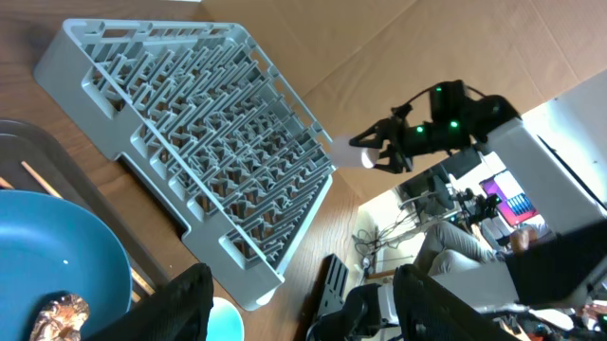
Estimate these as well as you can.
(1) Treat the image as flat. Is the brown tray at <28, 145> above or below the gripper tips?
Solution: above
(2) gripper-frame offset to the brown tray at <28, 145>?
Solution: left 13.5 inches, then down 2.6 inches, then forward 11.0 inches
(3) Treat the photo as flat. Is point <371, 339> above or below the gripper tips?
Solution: below
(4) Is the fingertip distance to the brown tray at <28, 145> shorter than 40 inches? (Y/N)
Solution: Y
